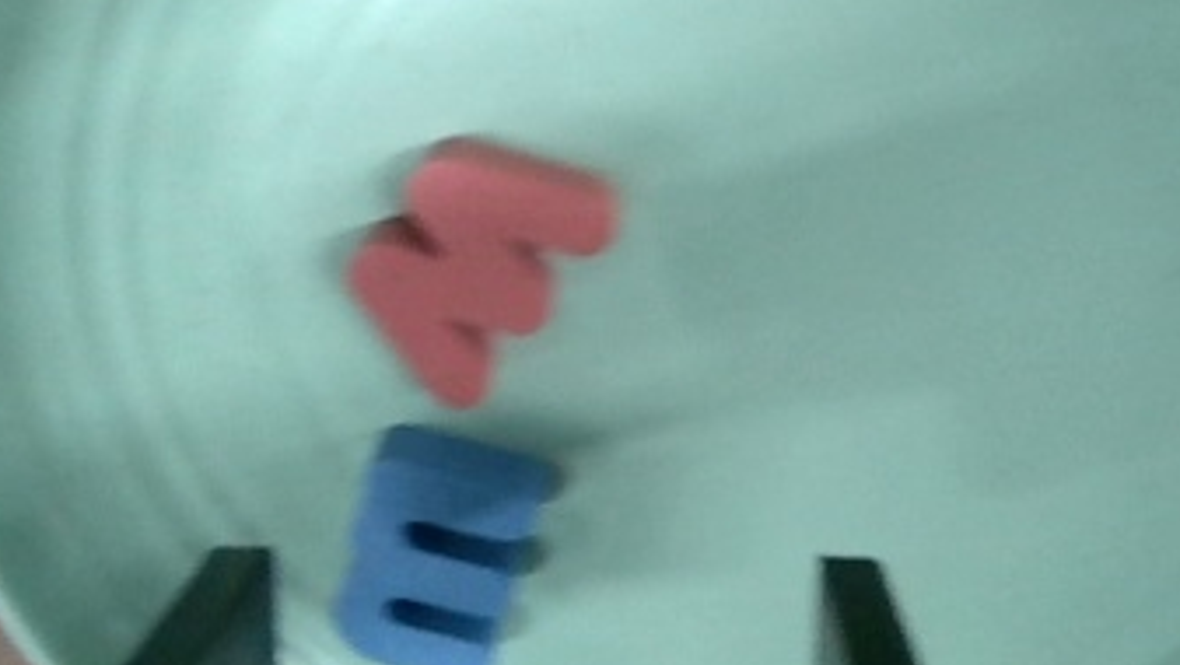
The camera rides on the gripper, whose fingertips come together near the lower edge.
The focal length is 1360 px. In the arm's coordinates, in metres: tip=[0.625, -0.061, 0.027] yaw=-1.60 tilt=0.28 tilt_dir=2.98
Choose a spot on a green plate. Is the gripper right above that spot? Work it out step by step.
Green plate: at (1076, 8)
Spot straight below the gripper: (564, 513)
Offset right in the image ~ 0.063 m
Offset up in the image ~ 0.074 m
Image right, in the arm's axes = (cos(yaw), sin(yaw)) = (cos(-1.60), sin(-1.60)) = (-0.029, -1.000)
Image up, in the arm's axes = (-sin(yaw), cos(yaw)) = (1.000, -0.029)
Move = offset right * image right + offset up * image up = 0.063 * (-0.029, -1.000) + 0.074 * (1.000, -0.029) = (0.072, -0.065) m
New position = tip + move = (0.625, -0.061) + (0.072, -0.065) = (0.697, -0.126) m
Length of the move = sqrt(0.072**2 + (-0.065)**2) = 0.097 m
Lined up (within 0.02 m)? 0.097 >= 0.02, so no
